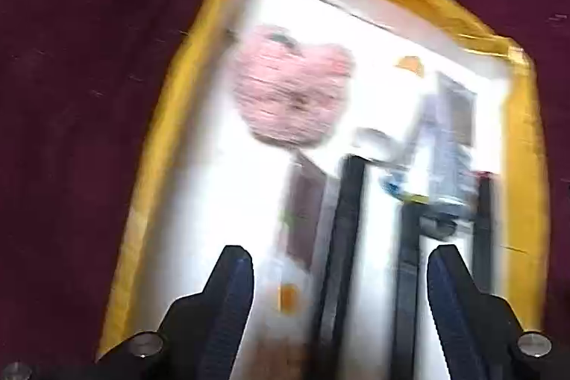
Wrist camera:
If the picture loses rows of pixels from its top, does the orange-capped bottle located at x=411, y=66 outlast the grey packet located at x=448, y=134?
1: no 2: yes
1

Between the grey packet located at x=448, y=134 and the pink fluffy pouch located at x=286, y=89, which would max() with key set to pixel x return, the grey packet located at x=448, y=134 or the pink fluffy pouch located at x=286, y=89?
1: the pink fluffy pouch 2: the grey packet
2

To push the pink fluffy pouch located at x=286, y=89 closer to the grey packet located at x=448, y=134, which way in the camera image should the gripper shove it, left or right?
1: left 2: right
2

